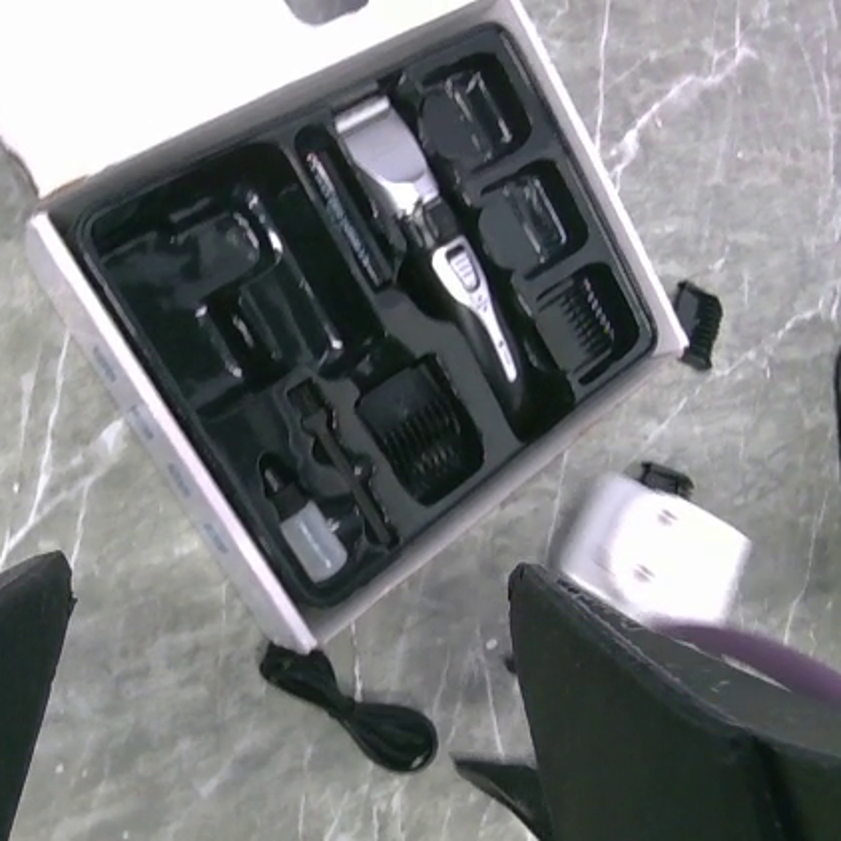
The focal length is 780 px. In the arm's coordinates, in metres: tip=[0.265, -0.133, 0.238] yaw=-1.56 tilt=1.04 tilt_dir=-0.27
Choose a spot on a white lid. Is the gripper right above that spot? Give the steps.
White lid: at (84, 84)
Where the gripper would land: (97, 563)
Gap right in the image ≈ -0.022 m
Gap up in the image ≈ 0.186 m
Image right, in the arm's axes = (cos(yaw), sin(yaw)) = (cos(-1.56), sin(-1.56)) = (0.011, -1.000)
Image up, in the arm's axes = (-sin(yaw), cos(yaw)) = (1.000, 0.011)
Move = gap right × image right + gap up × image up = -0.022 × (0.011, -1.000) + 0.186 × (1.000, 0.011) = (0.186, 0.024) m
Goal = tip + move = (0.265, -0.133) + (0.186, 0.024) = (0.451, -0.109) m
Length of the move = √(0.186² + 0.024²) = 0.188 m
Lined up (within 0.02 m)? 0.188 ≥ 0.02, so no
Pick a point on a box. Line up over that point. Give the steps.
Box: at (335, 250)
Where the gripper would land: (97, 563)
Gap right in the image ≈ 0.093 m
Gap up in the image ≈ 0.144 m
Image right, in the arm's axes = (cos(yaw), sin(yaw)) = (cos(-1.56), sin(-1.56)) = (0.011, -1.000)
Image up, in the arm's axes = (-sin(yaw), cos(yaw)) = (1.000, 0.011)
Move = gap right × image right + gap up × image up = 0.093 × (0.011, -1.000) + 0.144 × (1.000, 0.011) = (0.145, -0.091) m
Goal = tip + move = (0.265, -0.133) + (0.145, -0.091) = (0.410, -0.224) m
Length of the move = √(0.145² + (-0.091)²) = 0.171 m
Already lined up (within 0.02 m)? 0.171 ≥ 0.02, so no
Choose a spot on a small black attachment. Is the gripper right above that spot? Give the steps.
Small black attachment: at (393, 736)
Where the gripper would land: (97, 563)
Gap right in the image ≈ 0.151 m
Gap up in the image ≈ -0.088 m
Image right, in the arm's axes = (cos(yaw), sin(yaw)) = (cos(-1.56), sin(-1.56)) = (0.011, -1.000)
Image up, in the arm's axes = (-sin(yaw), cos(yaw)) = (1.000, 0.011)
Move = gap right × image right + gap up × image up = 0.151 × (0.011, -1.000) + (-0.088) × (1.000, 0.011) = (-0.086, -0.152) m
Goal = tip + move = (0.265, -0.133) + (-0.086, -0.152) = (0.179, -0.285) m
Length of the move = √((-0.086)² + (-0.152)²) = 0.175 m
Lined up (within 0.02 m)? 0.175 ≥ 0.02, so no
